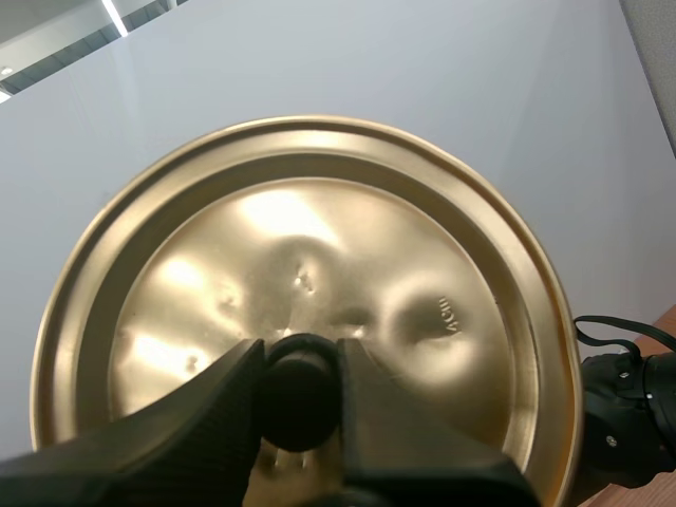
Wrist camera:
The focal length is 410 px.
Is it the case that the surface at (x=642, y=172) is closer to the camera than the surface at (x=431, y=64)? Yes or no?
no
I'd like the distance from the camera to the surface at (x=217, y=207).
approx. 0.150 meters
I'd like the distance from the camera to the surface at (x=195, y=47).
approx. 0.439 meters
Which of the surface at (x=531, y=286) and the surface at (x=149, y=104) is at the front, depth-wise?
the surface at (x=531, y=286)
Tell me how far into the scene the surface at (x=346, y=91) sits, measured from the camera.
approx. 0.493 meters
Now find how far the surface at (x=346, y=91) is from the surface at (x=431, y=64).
approx. 0.122 meters
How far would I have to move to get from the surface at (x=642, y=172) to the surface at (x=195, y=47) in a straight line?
approx. 0.694 meters
